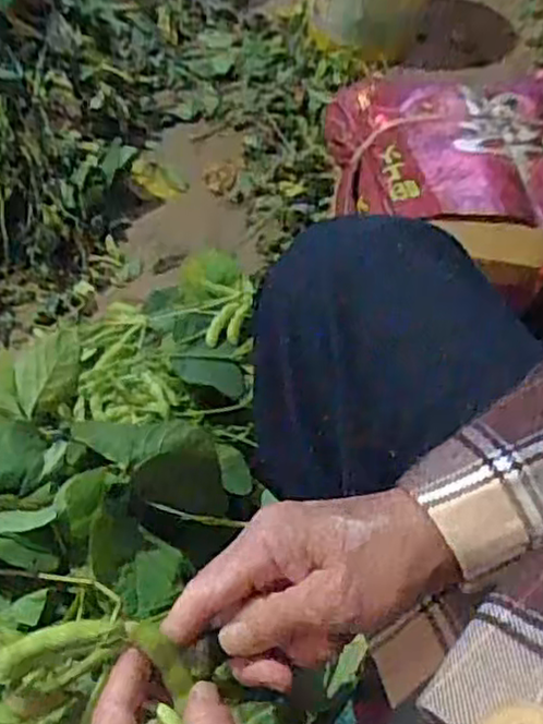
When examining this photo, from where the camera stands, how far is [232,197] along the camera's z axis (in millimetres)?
1298

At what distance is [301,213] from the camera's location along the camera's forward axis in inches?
49.54

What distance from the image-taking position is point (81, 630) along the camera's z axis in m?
0.300

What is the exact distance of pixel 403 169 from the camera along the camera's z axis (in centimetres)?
99.2

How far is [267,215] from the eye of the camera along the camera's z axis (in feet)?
4.176

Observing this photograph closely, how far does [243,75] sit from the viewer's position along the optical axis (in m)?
1.462

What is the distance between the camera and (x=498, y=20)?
1.708m

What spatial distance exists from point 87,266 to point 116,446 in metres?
0.709

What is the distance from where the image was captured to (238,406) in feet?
2.854

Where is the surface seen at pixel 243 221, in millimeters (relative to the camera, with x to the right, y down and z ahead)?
(-54, -202, 1270)

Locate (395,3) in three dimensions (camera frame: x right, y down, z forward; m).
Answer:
(0.193, -0.585, 1.530)

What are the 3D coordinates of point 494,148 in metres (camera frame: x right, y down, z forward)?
(0.259, -0.239, 1.051)

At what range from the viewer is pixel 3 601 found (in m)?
0.374

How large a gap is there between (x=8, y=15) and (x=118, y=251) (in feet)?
1.056

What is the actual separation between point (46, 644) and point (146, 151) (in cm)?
109.4

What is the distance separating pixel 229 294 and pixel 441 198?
0.262m
